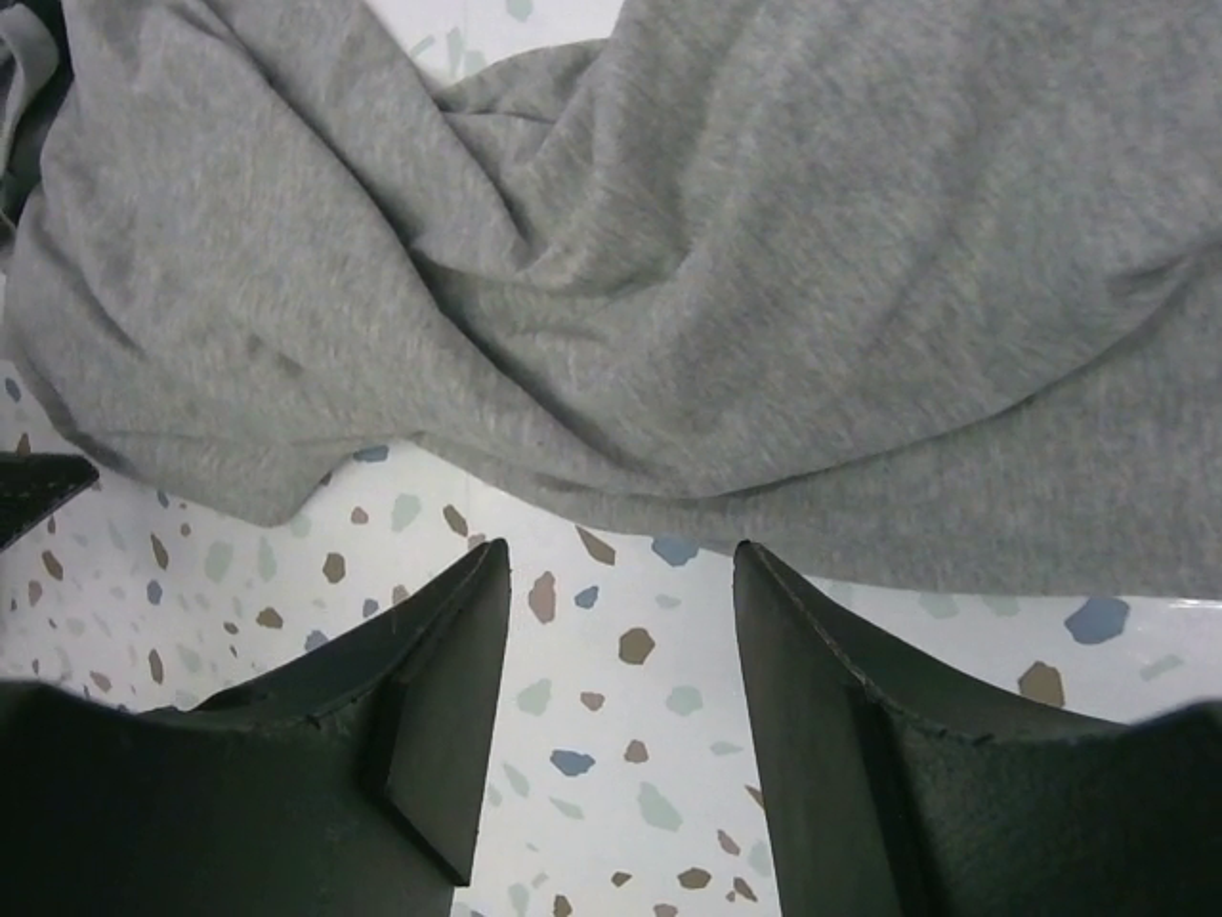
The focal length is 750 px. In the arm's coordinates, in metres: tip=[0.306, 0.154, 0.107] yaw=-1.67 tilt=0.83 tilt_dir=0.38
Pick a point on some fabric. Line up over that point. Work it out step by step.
Fabric: at (634, 430)
Going straight down, the gripper lands at: (740, 495)
Offset right in the picture ~ -0.029 m
Offset up in the picture ~ 0.017 m
Picture right, in the arm's axes = (cos(yaw), sin(yaw)) = (cos(-1.67), sin(-1.67)) = (-0.099, -0.995)
Picture up, in the arm's axes = (-sin(yaw), cos(yaw)) = (0.995, -0.099)
Move = offset right * picture right + offset up * picture up = -0.029 * (-0.099, -0.995) + 0.017 * (0.995, -0.099) = (0.020, 0.027) m
Goal = tip + move = (0.306, 0.154) + (0.020, 0.027) = (0.326, 0.181) m
Distance to move = sqrt(0.020**2 + 0.027**2) = 0.034 m
Lined up already (within 0.02 m)? 0.034 >= 0.02, so no
